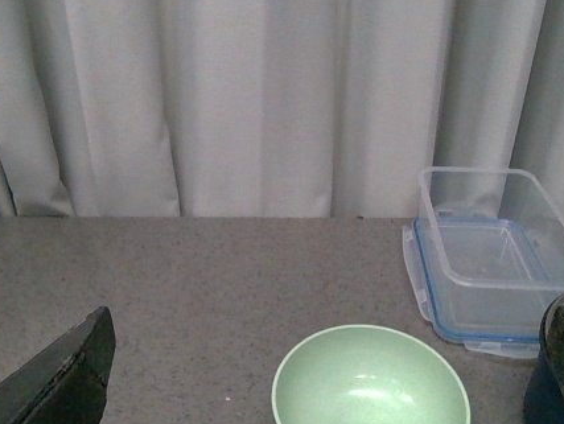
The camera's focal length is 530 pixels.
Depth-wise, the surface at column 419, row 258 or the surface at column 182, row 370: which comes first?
The surface at column 182, row 370
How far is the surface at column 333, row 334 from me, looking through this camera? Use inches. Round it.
17in
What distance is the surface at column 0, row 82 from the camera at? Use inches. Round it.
22in
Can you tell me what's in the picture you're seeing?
I see a pale green bowl and a clear container with blue edging on a brownish-grey surface, with light grey curtains behind and dark gripper parts at the edges.
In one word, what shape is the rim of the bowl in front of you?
Round
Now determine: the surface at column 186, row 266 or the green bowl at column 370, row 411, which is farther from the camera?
The surface at column 186, row 266
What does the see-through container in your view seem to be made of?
It seems to be made of clear plastic.
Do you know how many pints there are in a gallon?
Eight pints
